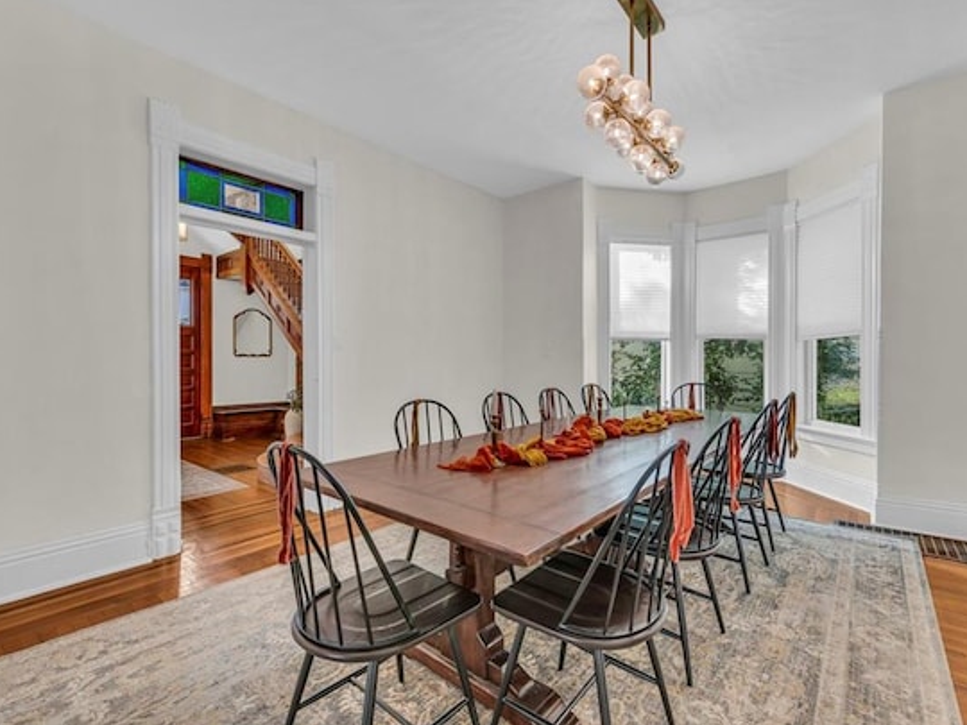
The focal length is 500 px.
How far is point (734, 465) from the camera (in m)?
1.846
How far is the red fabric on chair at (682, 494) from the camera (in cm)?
140.2
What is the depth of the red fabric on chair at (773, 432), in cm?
259.6
